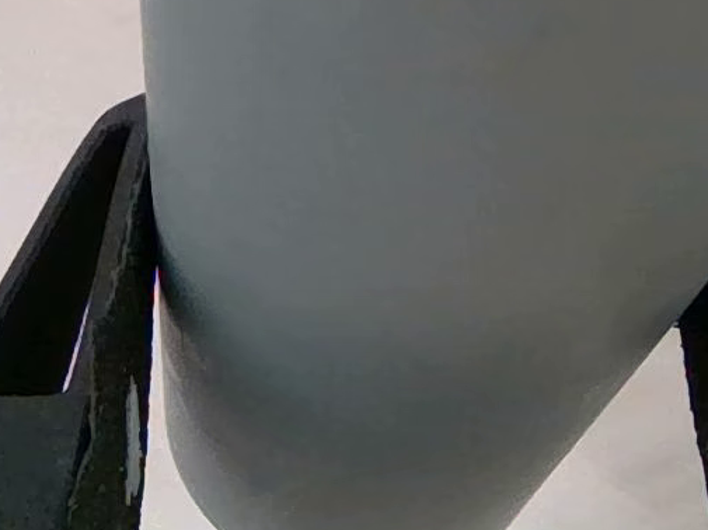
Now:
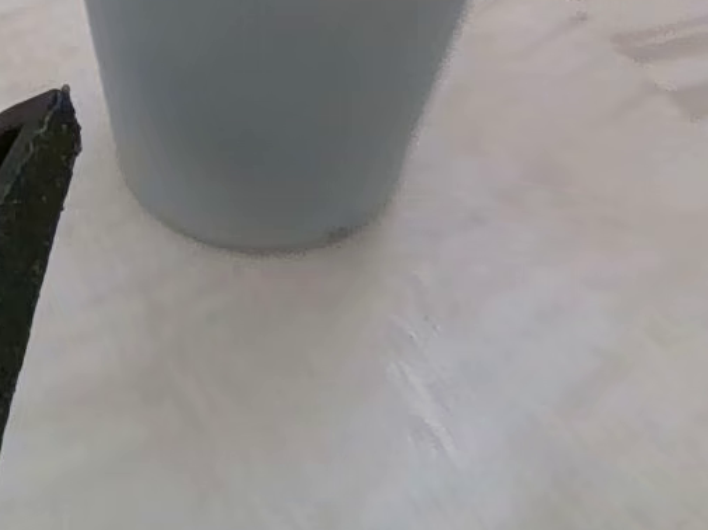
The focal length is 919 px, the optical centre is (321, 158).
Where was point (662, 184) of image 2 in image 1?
[561, 520]
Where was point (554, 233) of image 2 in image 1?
out of view
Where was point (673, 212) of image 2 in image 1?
out of view
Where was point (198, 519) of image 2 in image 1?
out of view
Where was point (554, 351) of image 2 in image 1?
out of view
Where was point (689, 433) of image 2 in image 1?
out of view
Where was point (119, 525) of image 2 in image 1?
out of view
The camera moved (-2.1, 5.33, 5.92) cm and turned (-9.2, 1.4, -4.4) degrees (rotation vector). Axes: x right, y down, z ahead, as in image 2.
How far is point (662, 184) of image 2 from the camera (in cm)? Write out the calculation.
In image 1: (561, 520)
Lens distortion: small
With the camera's turn undone = (561, 520) rotated by (9.2, -1.4, 4.4) degrees = (505, 372)
Parallax in y = 372 − 184 = 188 px
Pixels from centre = 372 − 158 = 214 px
Depth = (focal length × move down − pixels from centre × move ahead) ÷ parallax = (919 × 5.33 − 214 × 5.92) ÷ 188 = (4898.27 − 1266.88) ÷ 188 = 3631.39 ÷ 188 = 19.3 cm
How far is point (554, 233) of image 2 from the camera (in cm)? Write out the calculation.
In image 1: out of view, so can't triangulate
Depth by eye ≈ 18.0 cm
